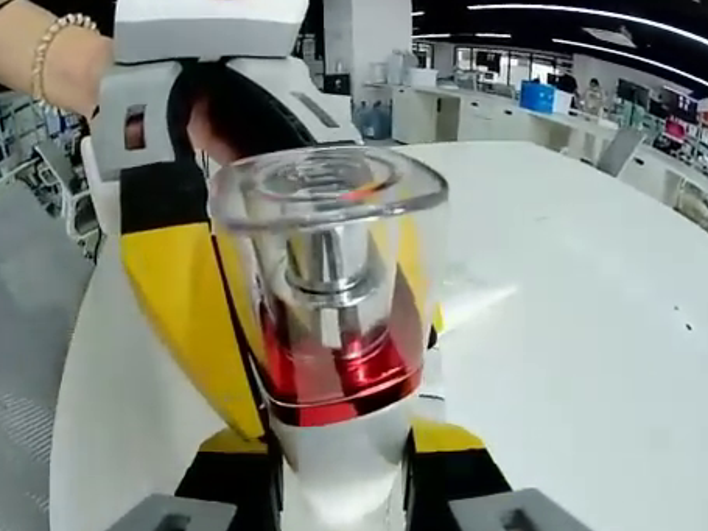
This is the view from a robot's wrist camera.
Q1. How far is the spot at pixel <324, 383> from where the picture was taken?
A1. Approximately 0.06 m

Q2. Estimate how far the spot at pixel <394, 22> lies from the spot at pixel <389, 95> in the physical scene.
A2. Approximately 1.21 m

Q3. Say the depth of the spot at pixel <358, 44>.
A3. Approximately 3.65 m

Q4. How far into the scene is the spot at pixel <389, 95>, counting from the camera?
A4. Approximately 3.86 m

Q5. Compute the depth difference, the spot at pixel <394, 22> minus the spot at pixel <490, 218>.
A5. Approximately 3.22 m

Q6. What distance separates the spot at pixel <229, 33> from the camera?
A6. Approximately 0.10 m

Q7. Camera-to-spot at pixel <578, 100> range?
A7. Approximately 3.94 m

